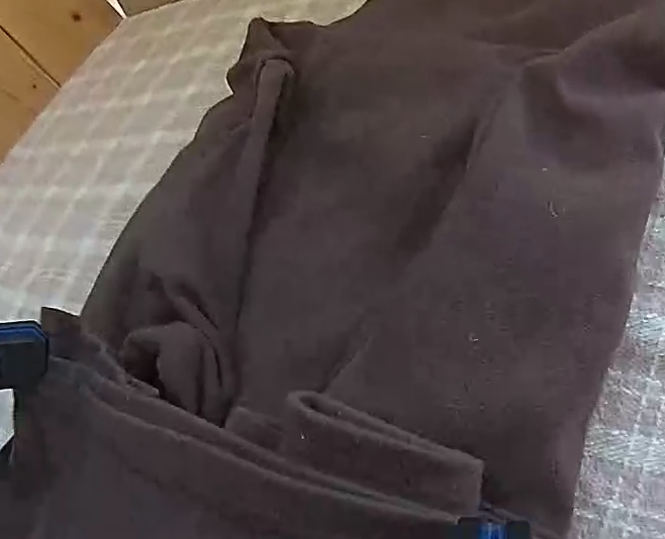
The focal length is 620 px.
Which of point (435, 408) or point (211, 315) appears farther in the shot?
point (211, 315)

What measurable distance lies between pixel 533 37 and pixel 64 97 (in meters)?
0.479

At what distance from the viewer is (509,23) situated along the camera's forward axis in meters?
0.256

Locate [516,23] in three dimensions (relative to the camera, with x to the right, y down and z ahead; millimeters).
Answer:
(75, -111, 254)

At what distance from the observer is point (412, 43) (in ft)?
0.879

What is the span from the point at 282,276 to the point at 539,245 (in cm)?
10.1

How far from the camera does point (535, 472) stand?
0.461 feet

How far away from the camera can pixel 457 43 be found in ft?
0.844

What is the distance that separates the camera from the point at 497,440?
14.6 cm

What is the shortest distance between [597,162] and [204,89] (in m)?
0.300

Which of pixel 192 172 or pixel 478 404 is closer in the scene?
pixel 478 404

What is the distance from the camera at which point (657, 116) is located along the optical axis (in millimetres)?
181

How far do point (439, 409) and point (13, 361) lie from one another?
170 millimetres

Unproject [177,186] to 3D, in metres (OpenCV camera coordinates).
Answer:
(-0.069, -0.038, 0.268)

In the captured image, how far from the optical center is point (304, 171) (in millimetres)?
259

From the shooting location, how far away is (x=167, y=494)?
0.592 ft

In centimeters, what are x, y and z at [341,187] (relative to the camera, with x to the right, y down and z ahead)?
(0.3, -3.2, 24.4)

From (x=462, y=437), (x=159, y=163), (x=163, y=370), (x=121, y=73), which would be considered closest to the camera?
(x=462, y=437)

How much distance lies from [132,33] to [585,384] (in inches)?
21.28

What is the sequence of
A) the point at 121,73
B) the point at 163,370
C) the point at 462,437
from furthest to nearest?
the point at 121,73, the point at 163,370, the point at 462,437

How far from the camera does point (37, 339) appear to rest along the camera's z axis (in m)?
0.225

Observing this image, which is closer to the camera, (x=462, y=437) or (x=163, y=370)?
(x=462, y=437)

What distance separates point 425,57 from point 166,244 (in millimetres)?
132
